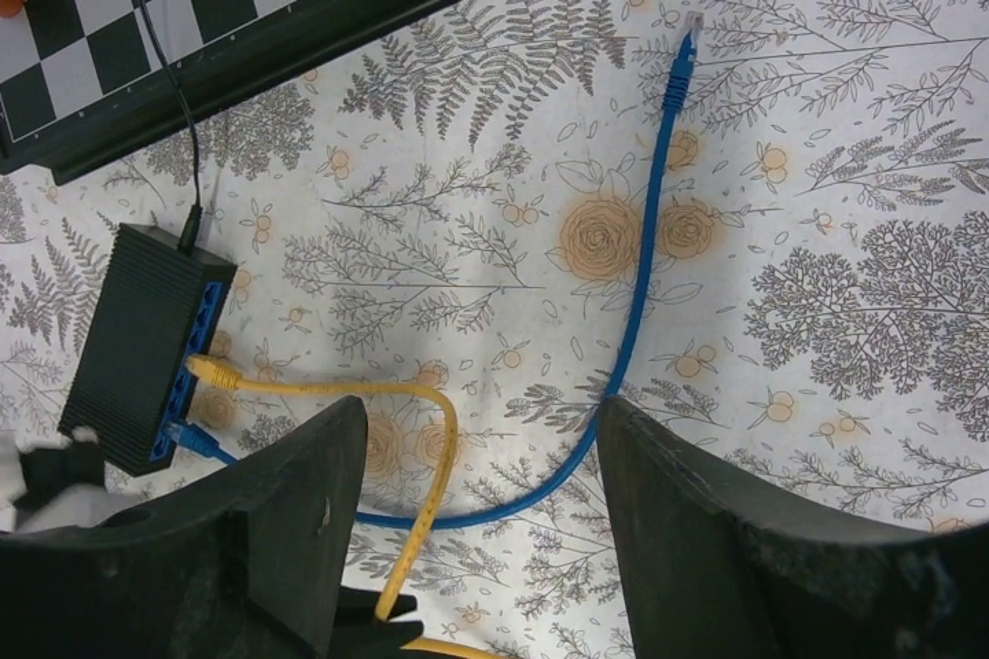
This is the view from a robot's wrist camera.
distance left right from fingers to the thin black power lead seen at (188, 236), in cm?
17.1 cm to the left.

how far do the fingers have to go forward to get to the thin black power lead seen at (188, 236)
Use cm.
18.3 cm.

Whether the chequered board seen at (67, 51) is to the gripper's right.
No.

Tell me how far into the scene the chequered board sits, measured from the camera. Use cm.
33.5 cm.

